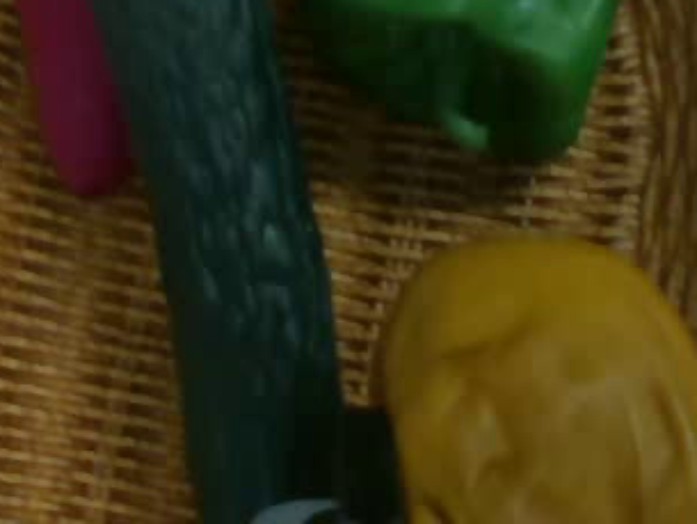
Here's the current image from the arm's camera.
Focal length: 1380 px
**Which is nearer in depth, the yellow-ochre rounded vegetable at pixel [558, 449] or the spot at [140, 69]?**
yellow-ochre rounded vegetable at pixel [558, 449]

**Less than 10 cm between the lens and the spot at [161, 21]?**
No

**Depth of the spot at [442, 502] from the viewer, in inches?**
6

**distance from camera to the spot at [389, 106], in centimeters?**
31

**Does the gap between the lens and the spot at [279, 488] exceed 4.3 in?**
Yes

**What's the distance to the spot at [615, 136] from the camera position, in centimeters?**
32

